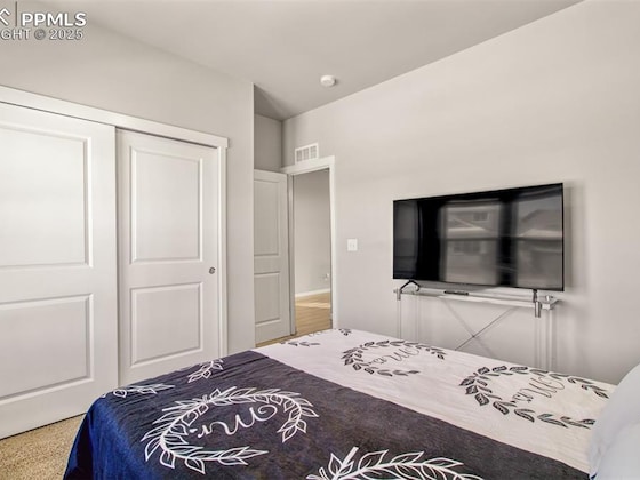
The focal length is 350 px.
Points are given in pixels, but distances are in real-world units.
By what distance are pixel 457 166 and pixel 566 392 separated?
2.01m

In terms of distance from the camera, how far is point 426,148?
3.11 metres

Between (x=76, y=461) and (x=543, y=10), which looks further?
(x=543, y=10)

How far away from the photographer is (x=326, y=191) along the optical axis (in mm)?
7677

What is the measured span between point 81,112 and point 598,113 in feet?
11.3

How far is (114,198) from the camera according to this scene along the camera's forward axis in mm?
2480

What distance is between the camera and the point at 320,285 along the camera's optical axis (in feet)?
25.0

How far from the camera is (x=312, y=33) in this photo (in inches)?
102

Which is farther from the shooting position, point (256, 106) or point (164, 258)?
point (256, 106)

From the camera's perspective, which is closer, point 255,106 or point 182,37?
point 182,37

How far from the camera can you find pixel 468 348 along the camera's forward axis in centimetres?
289

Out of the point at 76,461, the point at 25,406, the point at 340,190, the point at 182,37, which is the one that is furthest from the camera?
the point at 340,190

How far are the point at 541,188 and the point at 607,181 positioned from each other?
361 mm

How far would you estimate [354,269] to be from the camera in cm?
365

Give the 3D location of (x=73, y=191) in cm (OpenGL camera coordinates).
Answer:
(-167, 33, -230)

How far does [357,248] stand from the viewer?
143 inches

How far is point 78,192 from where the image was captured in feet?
7.62

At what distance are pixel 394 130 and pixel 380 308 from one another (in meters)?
1.71

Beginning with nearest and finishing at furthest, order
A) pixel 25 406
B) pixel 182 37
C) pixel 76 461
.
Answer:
pixel 76 461
pixel 25 406
pixel 182 37

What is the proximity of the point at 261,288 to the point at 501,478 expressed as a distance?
344cm

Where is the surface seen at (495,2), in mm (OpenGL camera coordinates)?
(1148, 1556, -2319)

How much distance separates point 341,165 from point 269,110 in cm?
114

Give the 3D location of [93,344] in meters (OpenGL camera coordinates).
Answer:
(-1.60, -0.74, -2.40)
